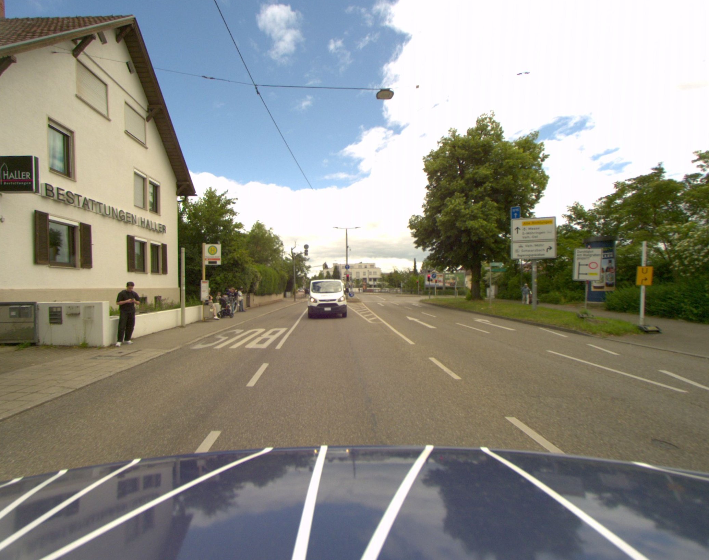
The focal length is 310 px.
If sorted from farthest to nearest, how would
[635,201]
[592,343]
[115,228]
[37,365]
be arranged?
[635,201]
[115,228]
[592,343]
[37,365]

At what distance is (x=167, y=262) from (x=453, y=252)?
64.6 feet

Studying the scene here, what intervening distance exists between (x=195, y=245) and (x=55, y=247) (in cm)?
779

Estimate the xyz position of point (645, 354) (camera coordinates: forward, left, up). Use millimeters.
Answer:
(9062, -7620, -2002)

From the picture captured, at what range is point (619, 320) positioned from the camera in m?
14.8

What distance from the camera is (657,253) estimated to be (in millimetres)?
18814

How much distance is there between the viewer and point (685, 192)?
16.8m

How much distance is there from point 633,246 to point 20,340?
1184 inches

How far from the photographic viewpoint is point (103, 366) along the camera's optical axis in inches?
247

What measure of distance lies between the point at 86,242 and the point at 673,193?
2356 centimetres

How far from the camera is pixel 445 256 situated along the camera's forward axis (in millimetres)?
27362

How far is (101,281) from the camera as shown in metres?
11.2

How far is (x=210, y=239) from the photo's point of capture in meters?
18.9

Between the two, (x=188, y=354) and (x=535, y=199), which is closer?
(x=188, y=354)

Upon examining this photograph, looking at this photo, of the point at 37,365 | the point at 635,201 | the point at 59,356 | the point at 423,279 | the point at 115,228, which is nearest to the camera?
the point at 37,365

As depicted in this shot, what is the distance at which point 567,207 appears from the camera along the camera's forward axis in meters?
26.6

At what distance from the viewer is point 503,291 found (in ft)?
112

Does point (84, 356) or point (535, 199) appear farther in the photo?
point (535, 199)

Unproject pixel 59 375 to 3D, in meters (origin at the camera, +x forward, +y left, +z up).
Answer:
(5.55, 5.86, -1.88)

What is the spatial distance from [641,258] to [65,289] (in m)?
29.5

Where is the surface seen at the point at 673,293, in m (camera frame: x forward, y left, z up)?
(14.03, -12.77, -0.58)

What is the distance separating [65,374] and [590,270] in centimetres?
1659

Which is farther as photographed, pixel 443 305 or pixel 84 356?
pixel 443 305
